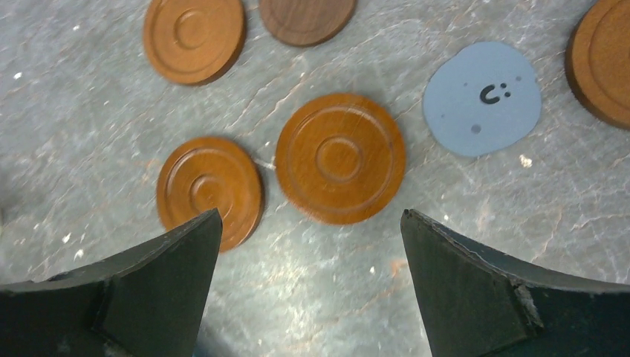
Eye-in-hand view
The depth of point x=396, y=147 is 25.3 cm.
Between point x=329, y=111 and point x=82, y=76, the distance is 28.6 cm.
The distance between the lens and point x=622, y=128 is 22.3 cm.
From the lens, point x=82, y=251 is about 34.3 cm away.
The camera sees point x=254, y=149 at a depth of 29.5 cm.
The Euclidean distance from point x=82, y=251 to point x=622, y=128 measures 49.3 cm.
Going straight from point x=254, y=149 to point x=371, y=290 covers 15.9 cm.
